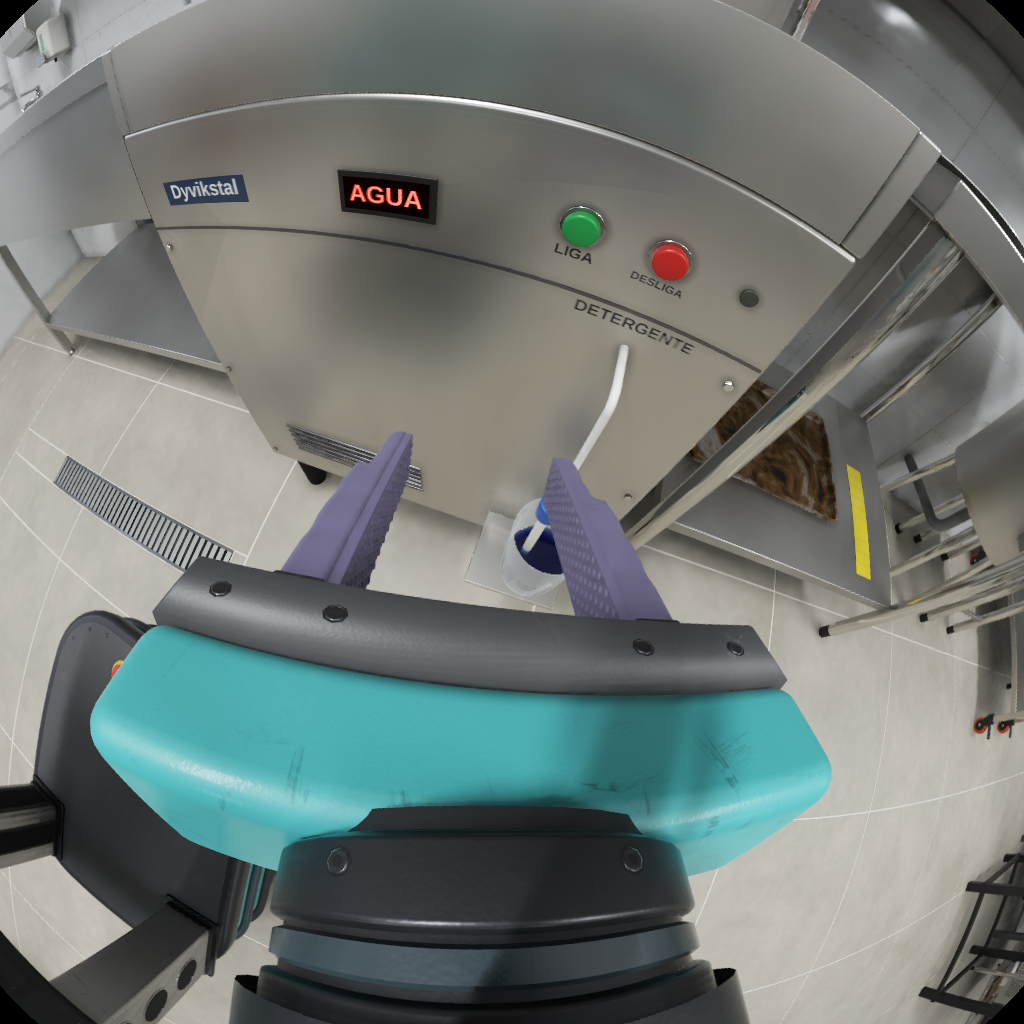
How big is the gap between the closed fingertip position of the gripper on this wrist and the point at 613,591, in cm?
11.3

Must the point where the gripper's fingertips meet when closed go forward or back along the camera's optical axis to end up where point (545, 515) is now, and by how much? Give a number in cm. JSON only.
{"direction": "forward", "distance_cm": 23.9}

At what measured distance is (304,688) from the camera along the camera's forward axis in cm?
5.2

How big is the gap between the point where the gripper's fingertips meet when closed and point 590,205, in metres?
0.178

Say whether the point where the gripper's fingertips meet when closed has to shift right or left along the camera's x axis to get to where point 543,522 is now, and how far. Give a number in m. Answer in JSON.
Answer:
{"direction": "right", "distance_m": 0.051}

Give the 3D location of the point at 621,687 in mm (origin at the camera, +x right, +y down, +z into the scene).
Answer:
(19, 30, 67)

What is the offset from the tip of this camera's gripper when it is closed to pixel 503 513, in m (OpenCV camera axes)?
(0.003, 0.025, 0.450)

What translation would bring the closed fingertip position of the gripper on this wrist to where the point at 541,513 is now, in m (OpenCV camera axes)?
(0.047, 0.024, 0.243)

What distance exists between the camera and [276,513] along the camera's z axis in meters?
0.830

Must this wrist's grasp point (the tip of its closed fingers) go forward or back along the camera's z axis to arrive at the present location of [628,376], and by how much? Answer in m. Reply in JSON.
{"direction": "forward", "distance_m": 0.126}

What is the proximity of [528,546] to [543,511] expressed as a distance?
0.130 metres

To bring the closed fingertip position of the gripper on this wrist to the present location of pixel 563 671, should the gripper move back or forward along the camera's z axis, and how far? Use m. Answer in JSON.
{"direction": "back", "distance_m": 0.138}

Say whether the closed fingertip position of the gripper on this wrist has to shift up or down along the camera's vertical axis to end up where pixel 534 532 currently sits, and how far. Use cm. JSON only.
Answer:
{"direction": "down", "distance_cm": 4.7}

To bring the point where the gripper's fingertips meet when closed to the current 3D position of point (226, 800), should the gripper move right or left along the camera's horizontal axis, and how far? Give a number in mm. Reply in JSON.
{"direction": "left", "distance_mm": 20}

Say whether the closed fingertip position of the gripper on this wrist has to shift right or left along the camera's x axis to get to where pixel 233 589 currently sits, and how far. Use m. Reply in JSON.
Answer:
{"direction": "left", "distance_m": 0.036}

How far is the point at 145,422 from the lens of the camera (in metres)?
0.851

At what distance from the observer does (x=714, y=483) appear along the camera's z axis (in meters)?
0.504

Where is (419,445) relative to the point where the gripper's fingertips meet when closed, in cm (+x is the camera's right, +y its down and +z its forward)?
(-10.6, -6.6, 33.5)
